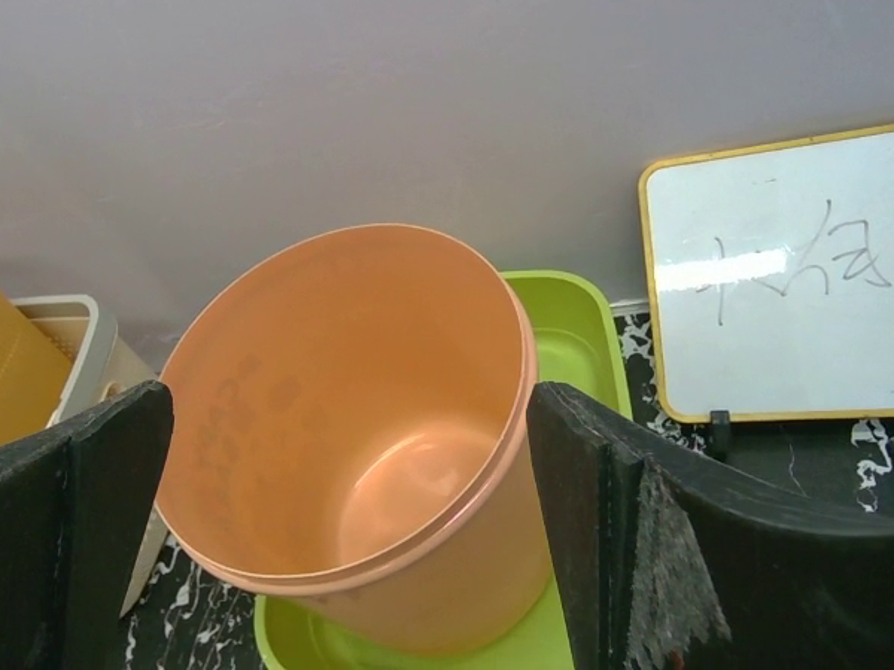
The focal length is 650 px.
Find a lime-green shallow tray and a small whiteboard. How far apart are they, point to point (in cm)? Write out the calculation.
Lime-green shallow tray: at (288, 629), depth ≈ 48.9 cm
Small whiteboard: at (832, 238), depth ≈ 47.7 cm
Offset in the image plane ≈ 50.3 cm
Depth offset = 48.9 − 47.7 = 1.2 cm
Distance = √(offset in the image plane² + depth offset²) = √(50.3² + 1.2²) = 50.3 cm
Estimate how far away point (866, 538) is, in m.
0.050
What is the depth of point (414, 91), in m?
0.497
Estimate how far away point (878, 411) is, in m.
0.461
